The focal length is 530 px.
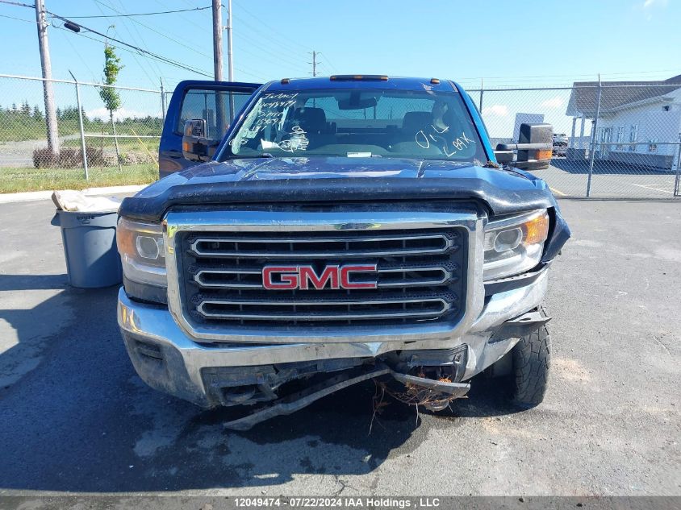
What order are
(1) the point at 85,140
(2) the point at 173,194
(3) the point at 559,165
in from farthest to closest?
(3) the point at 559,165
(1) the point at 85,140
(2) the point at 173,194

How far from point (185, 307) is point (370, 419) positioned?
4.46ft

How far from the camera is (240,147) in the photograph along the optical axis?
12.2 ft

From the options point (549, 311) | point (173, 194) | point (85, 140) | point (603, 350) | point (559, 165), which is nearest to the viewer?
point (173, 194)

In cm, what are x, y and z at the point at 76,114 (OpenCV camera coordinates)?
(-745, -398, 1505)

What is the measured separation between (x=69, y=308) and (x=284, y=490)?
3608 millimetres

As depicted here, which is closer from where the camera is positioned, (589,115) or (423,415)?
(423,415)

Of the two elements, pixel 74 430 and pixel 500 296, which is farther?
pixel 74 430

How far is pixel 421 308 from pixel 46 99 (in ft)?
53.3

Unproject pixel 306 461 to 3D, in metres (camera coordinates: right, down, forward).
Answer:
(-0.18, 1.07, 2.77)

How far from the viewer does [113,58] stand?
76.3ft

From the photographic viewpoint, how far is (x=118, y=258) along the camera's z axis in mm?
5654

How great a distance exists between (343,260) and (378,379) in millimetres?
796

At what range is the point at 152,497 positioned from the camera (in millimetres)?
2508

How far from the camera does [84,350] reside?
423 centimetres

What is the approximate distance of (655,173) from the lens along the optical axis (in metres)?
24.2

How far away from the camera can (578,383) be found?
11.8ft

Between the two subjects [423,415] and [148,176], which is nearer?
[423,415]

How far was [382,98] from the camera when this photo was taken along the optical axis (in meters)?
4.06

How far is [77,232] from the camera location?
17.9 ft

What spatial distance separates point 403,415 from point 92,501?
1.70 m

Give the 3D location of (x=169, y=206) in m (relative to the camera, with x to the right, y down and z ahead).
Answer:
(-0.76, -0.22, 2.38)

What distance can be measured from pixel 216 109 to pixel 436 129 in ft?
13.3
